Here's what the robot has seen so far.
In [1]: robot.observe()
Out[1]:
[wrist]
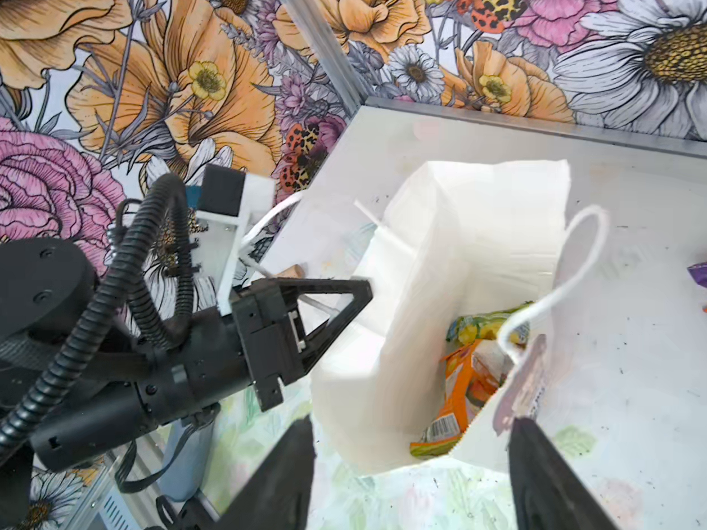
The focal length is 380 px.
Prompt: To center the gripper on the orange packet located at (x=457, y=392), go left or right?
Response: Right.

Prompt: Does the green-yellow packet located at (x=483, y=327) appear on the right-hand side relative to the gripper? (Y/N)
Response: Y.

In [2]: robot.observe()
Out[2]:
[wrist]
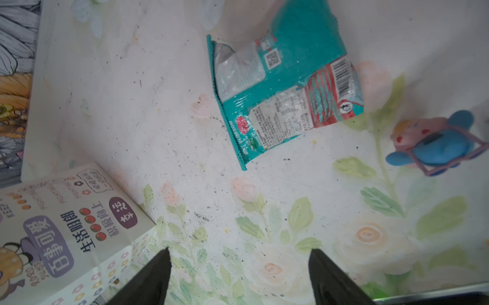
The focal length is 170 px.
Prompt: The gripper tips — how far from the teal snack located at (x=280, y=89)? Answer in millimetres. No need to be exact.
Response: ~141 mm.

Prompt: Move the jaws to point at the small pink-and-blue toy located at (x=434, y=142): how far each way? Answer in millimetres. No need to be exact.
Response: Right by 127 mm, up by 48 mm.

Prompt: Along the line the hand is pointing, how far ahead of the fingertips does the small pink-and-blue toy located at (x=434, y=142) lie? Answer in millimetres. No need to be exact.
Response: ~41 mm.

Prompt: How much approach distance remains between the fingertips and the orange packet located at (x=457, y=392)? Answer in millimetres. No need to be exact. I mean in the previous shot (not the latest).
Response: ~193 mm.

